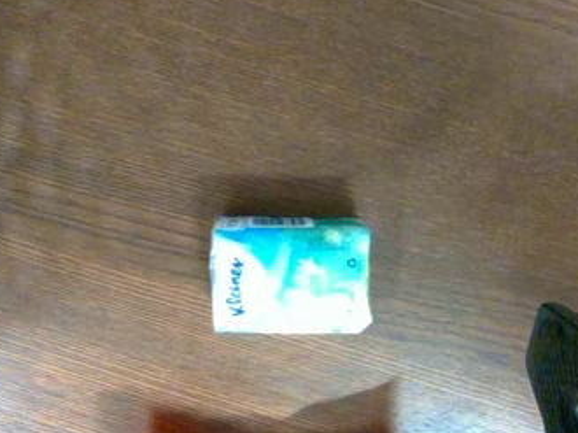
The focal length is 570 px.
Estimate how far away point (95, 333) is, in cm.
30.0
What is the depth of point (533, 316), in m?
0.291
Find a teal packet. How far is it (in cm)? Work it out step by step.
Pixel: (291, 262)
Opposite edges: (211, 274), (368, 274)
Size in pixels = 368 − 211 = 157 px
Physical size ≈ 7.4 cm
Distance from the camera = focal length × physical size / size in pixels = 570 × 7.4 / 157 = 26.9 cm
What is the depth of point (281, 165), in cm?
29.0
